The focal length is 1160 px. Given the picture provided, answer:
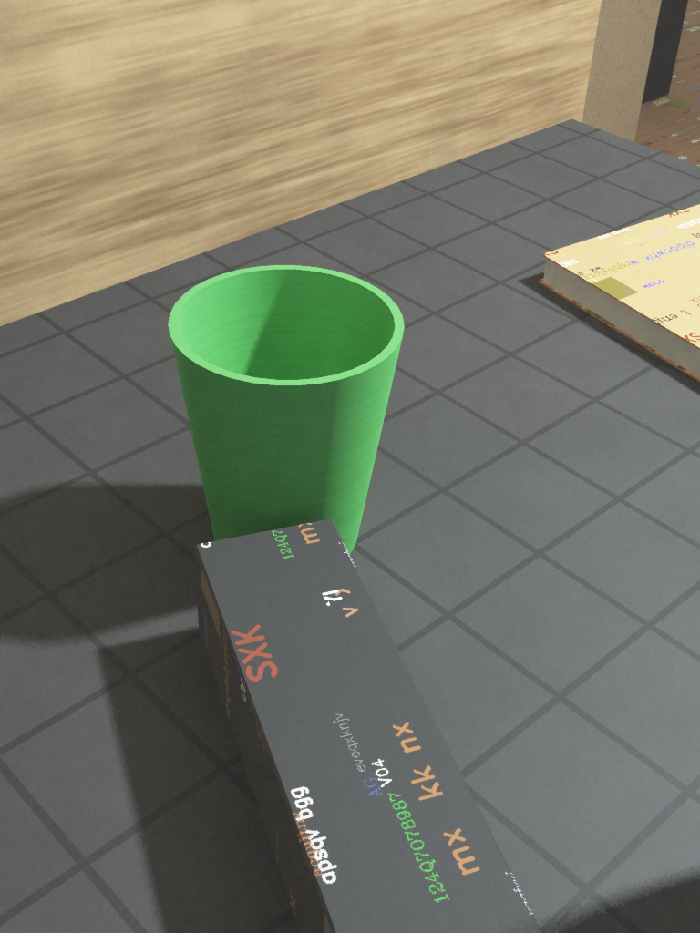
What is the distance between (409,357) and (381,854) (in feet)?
0.947

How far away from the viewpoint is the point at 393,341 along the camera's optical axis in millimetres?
366

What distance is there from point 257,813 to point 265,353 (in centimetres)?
16.4

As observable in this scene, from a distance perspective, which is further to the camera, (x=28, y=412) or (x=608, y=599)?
(x=28, y=412)

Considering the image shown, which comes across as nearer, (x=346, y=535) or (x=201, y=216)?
(x=346, y=535)

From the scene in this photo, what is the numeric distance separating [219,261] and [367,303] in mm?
218

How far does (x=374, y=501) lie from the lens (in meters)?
0.444

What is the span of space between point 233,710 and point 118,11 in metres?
0.319

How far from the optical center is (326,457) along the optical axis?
37.0cm

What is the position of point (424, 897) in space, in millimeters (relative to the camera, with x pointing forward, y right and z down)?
(268, 17, 100)

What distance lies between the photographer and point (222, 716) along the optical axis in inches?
14.09

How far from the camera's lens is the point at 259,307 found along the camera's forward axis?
1.335 feet

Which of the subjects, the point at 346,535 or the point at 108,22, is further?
the point at 108,22

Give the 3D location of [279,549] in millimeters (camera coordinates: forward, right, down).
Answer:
(362, -22, 26)

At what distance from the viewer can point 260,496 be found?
1.243ft

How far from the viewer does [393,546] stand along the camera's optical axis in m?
0.424

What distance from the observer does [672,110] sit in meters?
2.598
